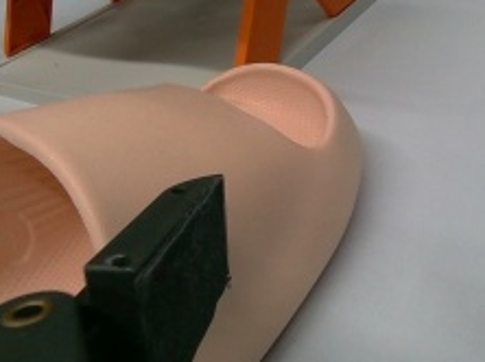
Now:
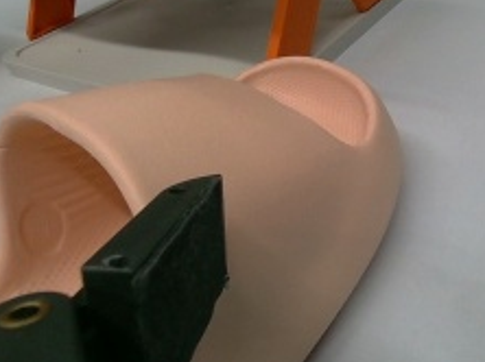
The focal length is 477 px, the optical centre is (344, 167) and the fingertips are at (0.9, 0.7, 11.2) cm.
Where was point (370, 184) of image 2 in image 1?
[328, 184]
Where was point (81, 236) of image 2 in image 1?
[49, 245]
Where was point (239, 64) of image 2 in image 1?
[212, 73]
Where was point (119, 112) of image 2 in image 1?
[73, 123]
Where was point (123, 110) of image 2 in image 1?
[77, 121]
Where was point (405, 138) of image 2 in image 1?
[368, 139]
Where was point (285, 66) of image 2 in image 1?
[249, 73]
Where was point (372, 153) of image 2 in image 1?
[330, 155]
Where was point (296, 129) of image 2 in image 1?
[253, 135]
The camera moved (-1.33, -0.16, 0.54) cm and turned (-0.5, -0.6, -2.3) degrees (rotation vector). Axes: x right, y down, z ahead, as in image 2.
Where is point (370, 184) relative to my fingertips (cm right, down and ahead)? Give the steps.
In image 1: (328, 184)
Lens distortion: small
Corrected for the turn = (328, 184) rotated by (0.5, 0.6, 2.3) degrees = (332, 179)
Parallax in x = 332 - 370 = -38 px
Pixels from centre = 332 - 344 = -12 px
Depth = (focal length * move right - pixels from centre * move ahead) / parallax = (477 * (-1.33) - (-12) * 0.54) / (-38) = (-634.41 - (-6.48)) / (-38) = -627.93 / (-38) = 16.5 cm
Right of the camera = (x - centre x) * depth / focal length = (370 - 344) * 16.5 / 477 = 0.9 cm
Down from the camera = (y - centre y) * depth / focal length = (184 - 167) * 16.5 / 477 = 0.6 cm
Offset = (right, down, depth) - fingertips = (0.9, 0.6, 16.5) - (0.9, 0.7, 11.2) = (0.0, -0.1, 5.3) cm
Would closing now pinch that exact spot? no
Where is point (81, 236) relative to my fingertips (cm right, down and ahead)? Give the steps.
In image 1: (49, 245)
Lens distortion: small
Corrected for the turn = (49, 245) rotated by (0.5, 0.6, 2.3) degrees = (53, 229)
Parallax in x = 53 - 81 = -28 px
Pixels from centre = 53 - 344 = -291 px
Depth = (focal length * move right - pixels from centre * move ahead) / parallax = (477 * (-1.33) - (-291) * 0.54) / (-28) = (-634.41 - (-157.14)) / (-28) = -477.27 / (-28) = 17.0 cm
Right of the camera = (x - centre x) * depth / focal length = (81 - 344) * 17.0 / 477 = -9.4 cm
Down from the camera = (y - centre y) * depth / focal length = (236 - 167) * 17.0 / 477 = 2.5 cm
Offset = (right, down, depth) - fingertips = (-9.4, 2.5, 17.0) - (0.9, 0.7, 11.2) = (-10.3, 1.8, 5.8) cm
Would closing now pinch that exact spot? no
